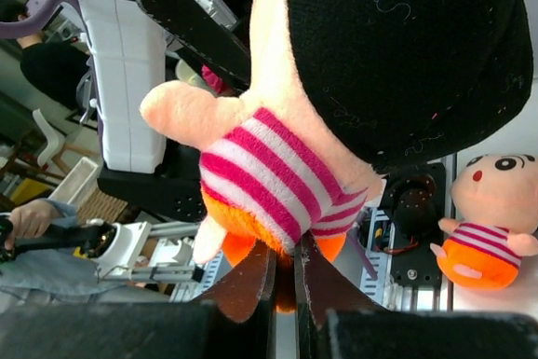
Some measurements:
<question>Work out how far the doll at (x=505, y=195) is from the camera's viewpoint.</question>
<answer>Approximately 397 millimetres.</answer>
<question>How much length does the doll at (x=505, y=195) have?</question>
<answer>About 158 millimetres.</answer>
